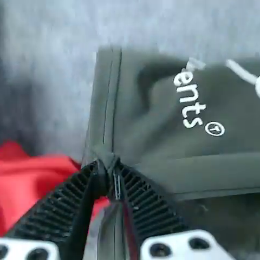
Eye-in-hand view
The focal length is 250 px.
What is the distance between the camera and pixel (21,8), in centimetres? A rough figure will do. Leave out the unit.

20

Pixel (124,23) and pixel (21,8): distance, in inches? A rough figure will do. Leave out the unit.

3

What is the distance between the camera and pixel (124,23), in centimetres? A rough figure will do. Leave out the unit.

20

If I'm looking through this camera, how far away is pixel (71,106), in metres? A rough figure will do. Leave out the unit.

0.20

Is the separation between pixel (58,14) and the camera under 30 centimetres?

yes

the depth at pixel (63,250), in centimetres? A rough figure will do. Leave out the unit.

7

